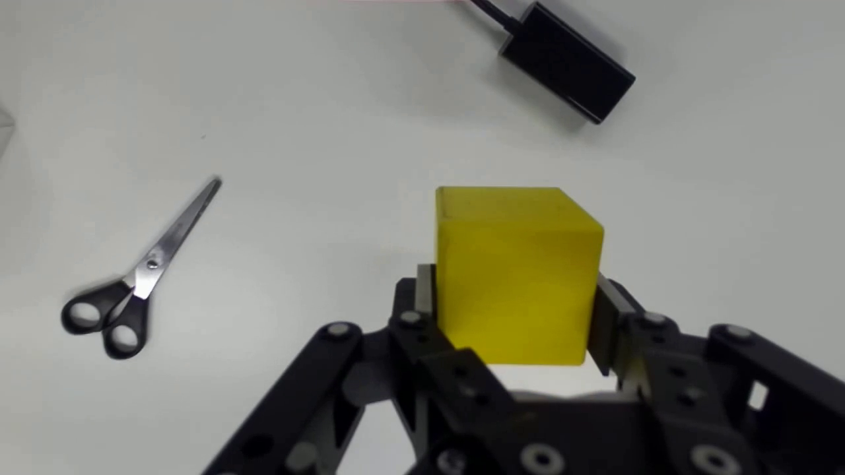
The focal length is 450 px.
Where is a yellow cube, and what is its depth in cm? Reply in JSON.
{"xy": [518, 291], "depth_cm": 14.3}
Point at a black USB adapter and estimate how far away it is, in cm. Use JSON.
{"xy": [568, 63], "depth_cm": 21.3}
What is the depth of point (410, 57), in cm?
22.6
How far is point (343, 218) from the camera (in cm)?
26.0
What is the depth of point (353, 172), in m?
0.25
